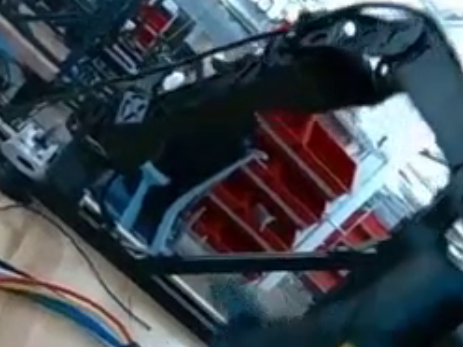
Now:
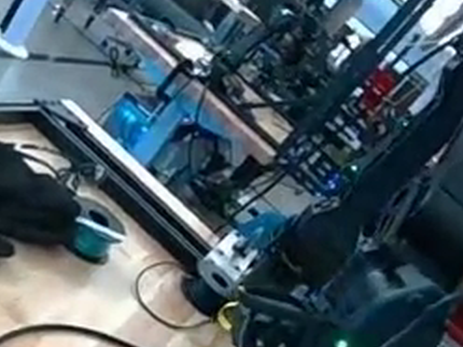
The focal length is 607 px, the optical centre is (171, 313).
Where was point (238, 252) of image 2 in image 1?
[39, 143]
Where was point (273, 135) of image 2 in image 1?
[53, 51]
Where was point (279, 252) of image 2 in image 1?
[87, 140]
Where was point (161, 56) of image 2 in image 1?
out of view
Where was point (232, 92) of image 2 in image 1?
[7, 3]
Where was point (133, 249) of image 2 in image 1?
out of view
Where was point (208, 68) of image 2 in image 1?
out of view
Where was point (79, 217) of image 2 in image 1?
out of view
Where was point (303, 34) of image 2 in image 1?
out of view
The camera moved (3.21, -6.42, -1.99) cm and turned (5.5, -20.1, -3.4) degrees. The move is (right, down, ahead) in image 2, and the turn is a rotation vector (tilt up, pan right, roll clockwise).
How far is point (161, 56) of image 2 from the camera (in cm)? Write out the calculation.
Match in image 1: out of view, so can't triangulate
Depth ≈ 236.0 cm
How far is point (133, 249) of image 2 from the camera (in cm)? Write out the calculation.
Match in image 1: out of view, so can't triangulate
Depth ≈ 72.3 cm
